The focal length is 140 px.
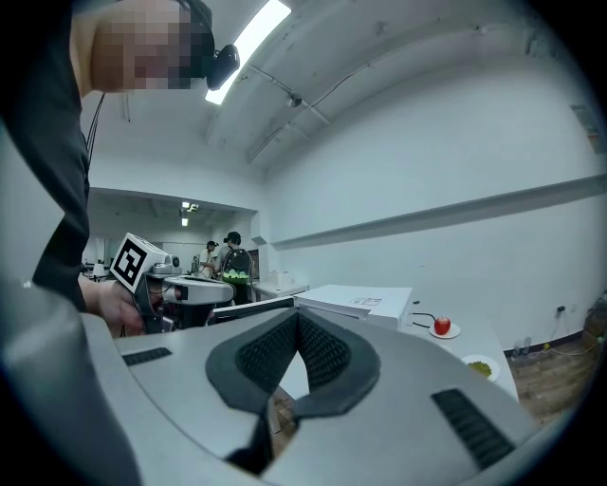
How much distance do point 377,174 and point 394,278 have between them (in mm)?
1130

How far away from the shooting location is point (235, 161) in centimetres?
255.7

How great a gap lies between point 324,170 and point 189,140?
97.69 inches

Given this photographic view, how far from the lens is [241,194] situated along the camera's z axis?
2.594 metres

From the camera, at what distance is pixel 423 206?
1059 mm

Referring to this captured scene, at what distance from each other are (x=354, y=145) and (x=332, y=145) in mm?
354

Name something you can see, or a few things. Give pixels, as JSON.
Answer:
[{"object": "red fruit", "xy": [441, 327]}, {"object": "green grapes", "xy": [481, 365]}]

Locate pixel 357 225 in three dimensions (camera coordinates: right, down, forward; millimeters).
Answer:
(632, -168, 1572)

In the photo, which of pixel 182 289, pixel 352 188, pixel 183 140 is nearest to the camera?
pixel 182 289

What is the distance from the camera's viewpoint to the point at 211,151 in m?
2.182

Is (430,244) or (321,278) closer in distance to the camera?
(430,244)

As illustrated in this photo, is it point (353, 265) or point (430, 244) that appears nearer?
point (430, 244)

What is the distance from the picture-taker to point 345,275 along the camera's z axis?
69.63 inches

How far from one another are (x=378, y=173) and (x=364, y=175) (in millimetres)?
166

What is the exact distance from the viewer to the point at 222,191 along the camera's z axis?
2.326m

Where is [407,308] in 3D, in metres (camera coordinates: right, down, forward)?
(0.333, 0.217, 0.368)

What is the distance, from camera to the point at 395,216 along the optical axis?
4.161 feet

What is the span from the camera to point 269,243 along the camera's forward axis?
2.809 m
